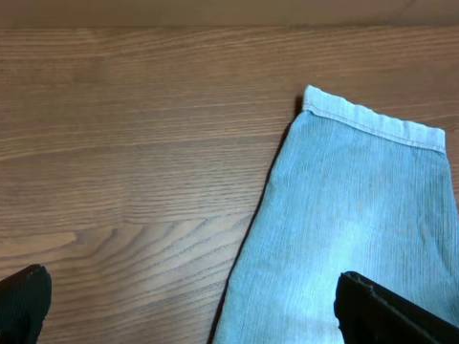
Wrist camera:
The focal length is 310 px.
1. Along the approach direction, how far must the gripper still advance to reach the denim at x=357, y=215, in centimetres? Digits only.
22.3
2. How far do the fingertips need to slide left or right to match up with the denim at x=357, y=215, in centimetres? Digits only. Positive means right.
18.3
